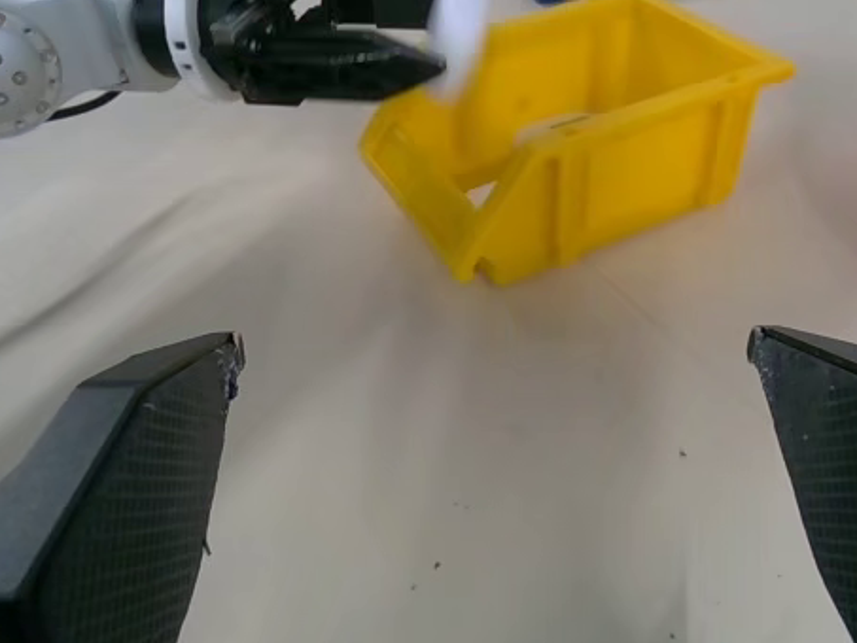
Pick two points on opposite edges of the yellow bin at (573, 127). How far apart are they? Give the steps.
Actual size ≈ 18.8 cm
Edge pixels: (398, 200), (764, 50)
Apparent size = √((764 − 398)² + (200 − 50)²) = 396 px
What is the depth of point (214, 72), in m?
0.303
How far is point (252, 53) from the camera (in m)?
0.287
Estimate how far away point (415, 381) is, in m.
0.311
